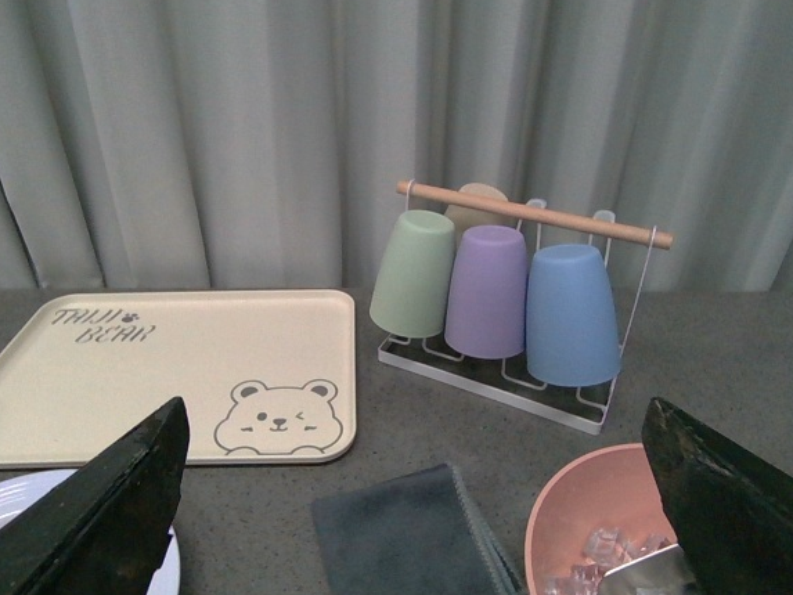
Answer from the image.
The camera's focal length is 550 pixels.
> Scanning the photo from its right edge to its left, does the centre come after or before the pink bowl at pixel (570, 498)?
after
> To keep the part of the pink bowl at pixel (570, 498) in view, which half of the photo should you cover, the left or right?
left
